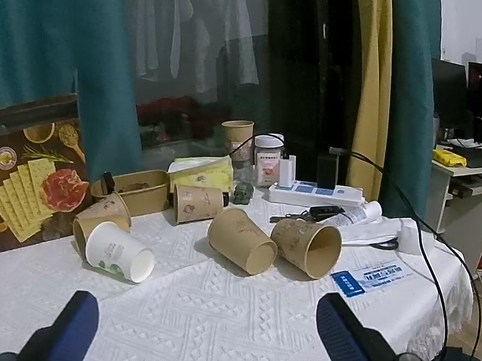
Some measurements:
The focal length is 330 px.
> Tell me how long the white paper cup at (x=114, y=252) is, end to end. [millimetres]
101 millimeters.
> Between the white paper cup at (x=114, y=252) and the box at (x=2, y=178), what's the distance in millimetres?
265 millimeters.
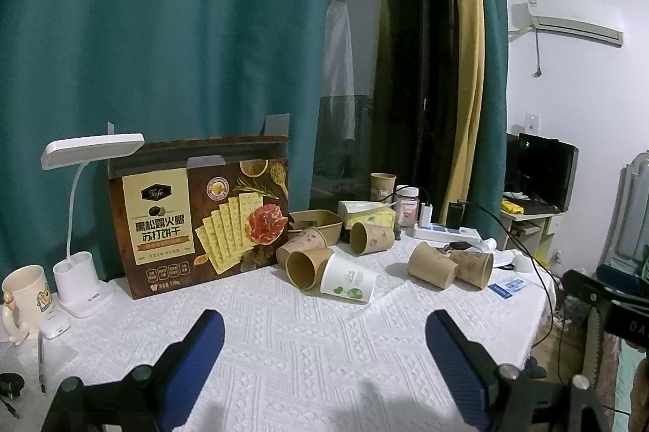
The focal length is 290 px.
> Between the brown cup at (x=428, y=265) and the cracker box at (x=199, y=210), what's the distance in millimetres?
417 millimeters.
